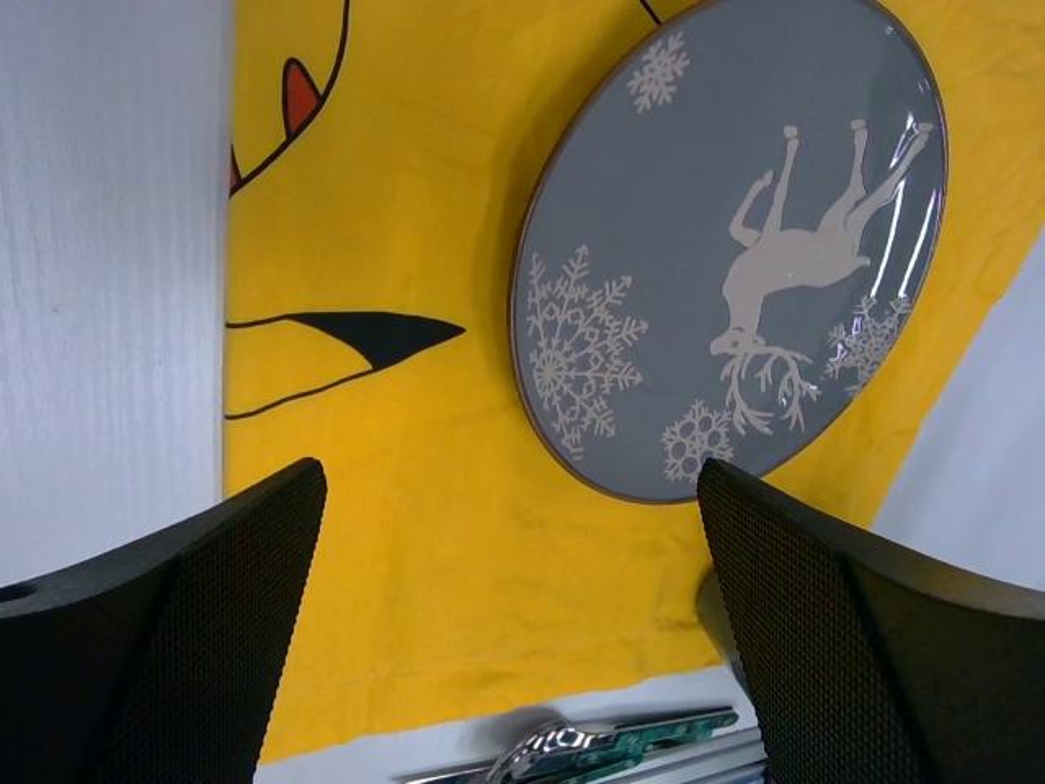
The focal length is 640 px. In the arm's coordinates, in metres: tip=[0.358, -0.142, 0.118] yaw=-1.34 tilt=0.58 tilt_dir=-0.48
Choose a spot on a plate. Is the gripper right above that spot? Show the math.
Plate: pixel (730, 229)
Where the gripper would land: (405, 337)
Offset right in the picture ≈ 0.135 m
Offset up in the picture ≈ 0.029 m
Picture right, in the arm's axes = (cos(yaw), sin(yaw)) = (cos(-1.34), sin(-1.34)) = (0.229, -0.973)
Picture up, in the arm's axes = (-sin(yaw), cos(yaw)) = (0.973, 0.229)
Move = offset right · picture right + offset up · picture up = 0.135 · (0.229, -0.973) + 0.029 · (0.973, 0.229) = (0.059, -0.125) m
Goal = tip + move = (0.358, -0.142) + (0.059, -0.125) = (0.417, -0.267) m
Length of the move = √(0.059² + (-0.125)²) = 0.138 m
Lined up (within 0.02 m)? 0.138 ≥ 0.02, so no
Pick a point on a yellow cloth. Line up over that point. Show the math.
Yellow cloth: pixel (480, 583)
Where the gripper would land: (405, 337)
Offset right in the picture ≈ 0.027 m
Offset up in the picture ≈ -0.129 m
Picture right, in the arm's axes = (cos(yaw), sin(yaw)) = (cos(-1.34), sin(-1.34)) = (0.229, -0.973)
Picture up, in the arm's axes = (-sin(yaw), cos(yaw)) = (0.973, 0.229)
Move = offset right · picture right + offset up · picture up = 0.027 · (0.229, -0.973) + (-0.129) · (0.973, 0.229) = (-0.119, -0.056) m
Goal = tip + move = (0.358, -0.142) + (-0.119, -0.056) = (0.239, -0.198) m
Length of the move = √((-0.119)² + (-0.056)²) = 0.132 m
Lined up to begin with (within 0.02 m)? 0.132 ≥ 0.02, so no
